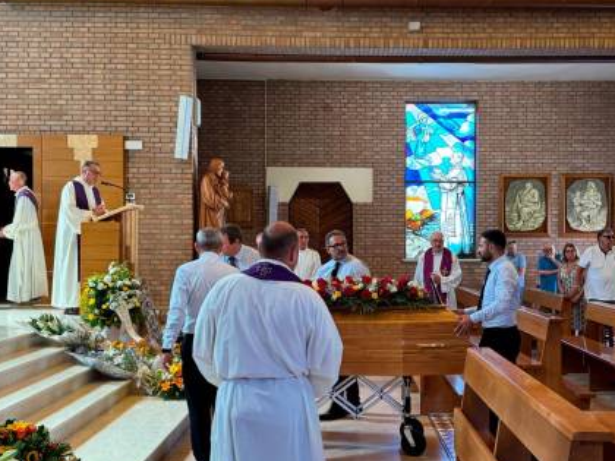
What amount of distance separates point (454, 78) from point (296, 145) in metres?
3.45

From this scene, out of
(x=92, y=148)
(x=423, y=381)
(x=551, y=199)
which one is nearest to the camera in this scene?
(x=423, y=381)

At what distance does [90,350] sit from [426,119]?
9946 millimetres

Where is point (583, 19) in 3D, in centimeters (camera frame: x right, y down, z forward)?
(422, -322, 1279)

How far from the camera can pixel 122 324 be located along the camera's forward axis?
33.7 ft

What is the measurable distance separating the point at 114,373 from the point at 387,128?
958cm

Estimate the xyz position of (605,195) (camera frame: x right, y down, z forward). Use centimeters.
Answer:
(605, -72, 1687)

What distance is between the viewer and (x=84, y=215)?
1165 centimetres

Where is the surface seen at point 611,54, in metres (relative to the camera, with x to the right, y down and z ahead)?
(5.08, -2.94, 13.97)

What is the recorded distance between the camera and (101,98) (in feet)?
42.7

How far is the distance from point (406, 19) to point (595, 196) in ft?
20.9

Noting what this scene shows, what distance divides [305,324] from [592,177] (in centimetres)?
1418

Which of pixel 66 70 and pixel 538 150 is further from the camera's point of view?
pixel 538 150

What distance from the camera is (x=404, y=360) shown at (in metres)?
6.57

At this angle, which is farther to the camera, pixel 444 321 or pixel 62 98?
pixel 62 98

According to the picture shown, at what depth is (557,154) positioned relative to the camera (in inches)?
667

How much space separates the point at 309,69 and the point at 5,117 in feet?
18.7

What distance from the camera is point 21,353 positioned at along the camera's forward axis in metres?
8.71

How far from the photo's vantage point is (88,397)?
814 centimetres

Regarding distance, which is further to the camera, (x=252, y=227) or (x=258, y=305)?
(x=252, y=227)

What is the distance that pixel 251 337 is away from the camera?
4.01m

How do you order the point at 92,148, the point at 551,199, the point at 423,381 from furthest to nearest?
the point at 551,199
the point at 92,148
the point at 423,381

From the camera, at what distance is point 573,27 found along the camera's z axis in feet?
42.0
